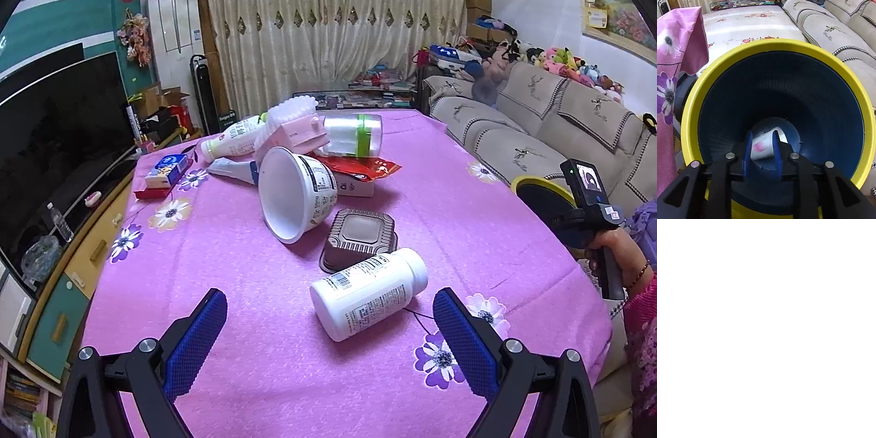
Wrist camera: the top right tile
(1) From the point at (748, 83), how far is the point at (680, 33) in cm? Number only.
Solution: 19.2
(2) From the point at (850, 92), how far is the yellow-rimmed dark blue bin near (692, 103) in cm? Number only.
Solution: 20.2
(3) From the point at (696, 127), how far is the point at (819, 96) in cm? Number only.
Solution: 18.2
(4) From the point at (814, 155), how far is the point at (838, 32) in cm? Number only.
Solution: 86.0
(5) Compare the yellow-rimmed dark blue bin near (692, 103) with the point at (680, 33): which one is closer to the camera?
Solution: yellow-rimmed dark blue bin near (692, 103)
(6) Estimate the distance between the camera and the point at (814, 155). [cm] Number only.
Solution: 17.5
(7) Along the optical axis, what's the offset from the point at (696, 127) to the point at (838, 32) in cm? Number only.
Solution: 45.6
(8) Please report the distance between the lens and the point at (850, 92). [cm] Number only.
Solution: 13.3
